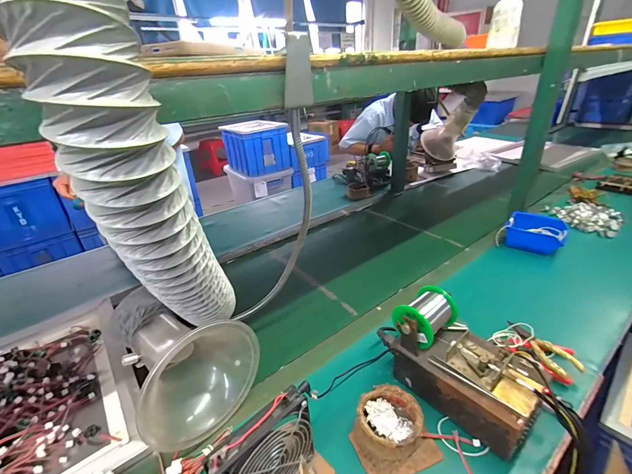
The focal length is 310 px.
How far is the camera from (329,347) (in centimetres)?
58.6

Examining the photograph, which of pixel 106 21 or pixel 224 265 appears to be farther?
pixel 224 265

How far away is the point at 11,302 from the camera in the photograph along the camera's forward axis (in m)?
1.226

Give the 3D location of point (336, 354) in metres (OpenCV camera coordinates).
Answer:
(0.037, 0.213, 0.566)

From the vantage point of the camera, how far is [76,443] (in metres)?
0.457

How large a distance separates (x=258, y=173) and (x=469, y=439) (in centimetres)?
262.5

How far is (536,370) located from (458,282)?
65.2cm

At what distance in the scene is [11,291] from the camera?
123.2 centimetres

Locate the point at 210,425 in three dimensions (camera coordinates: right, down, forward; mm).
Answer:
(-140, 249, 412)

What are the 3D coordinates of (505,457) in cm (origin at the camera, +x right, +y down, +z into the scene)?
(23.6, 27.5, 39.1)

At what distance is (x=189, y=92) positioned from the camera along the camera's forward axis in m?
0.314

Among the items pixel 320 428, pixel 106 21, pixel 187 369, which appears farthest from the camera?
pixel 187 369

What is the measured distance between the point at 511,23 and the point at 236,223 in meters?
0.927

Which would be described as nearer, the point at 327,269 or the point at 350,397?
the point at 350,397

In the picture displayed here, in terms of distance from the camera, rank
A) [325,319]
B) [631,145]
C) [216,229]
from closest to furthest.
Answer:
[325,319]
[216,229]
[631,145]

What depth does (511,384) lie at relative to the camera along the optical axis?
16.02 inches

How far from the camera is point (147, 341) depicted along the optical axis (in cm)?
47.3

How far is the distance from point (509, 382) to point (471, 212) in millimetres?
804

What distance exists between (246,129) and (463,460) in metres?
2.746

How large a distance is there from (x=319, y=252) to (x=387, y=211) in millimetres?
603

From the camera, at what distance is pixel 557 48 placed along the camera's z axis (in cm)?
68.1

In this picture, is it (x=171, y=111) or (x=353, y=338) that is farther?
(x=353, y=338)

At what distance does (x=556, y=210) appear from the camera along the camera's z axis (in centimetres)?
103.3
